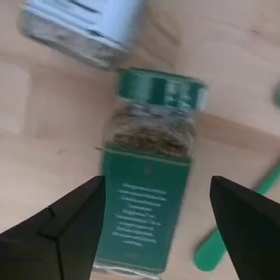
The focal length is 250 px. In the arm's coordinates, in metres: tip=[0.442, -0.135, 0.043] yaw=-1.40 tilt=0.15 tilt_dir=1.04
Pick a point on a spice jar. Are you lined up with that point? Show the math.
Spice jar: at (147, 164)
Spot straight below the gripper: (160, 185)
Gap right in the picture ≈ -0.006 m
Gap up in the picture ≈ 0.009 m
Picture right, in the arm's axes = (cos(yaw), sin(yaw)) = (cos(-1.40), sin(-1.40)) = (0.170, -0.985)
Picture up, in the arm's axes = (-sin(yaw), cos(yaw)) = (0.985, 0.170)
Move = gap right × picture right + gap up × picture up = -0.006 × (0.170, -0.985) + 0.009 × (0.985, 0.170) = (0.008, 0.007) m
New position = tip + move = (0.442, -0.135) + (0.008, 0.007) = (0.450, -0.128) m
Distance to move = √(0.008² + 0.007²) = 0.011 m
Lined up (within 0.02 m)? 0.011 < 0.02, so yes
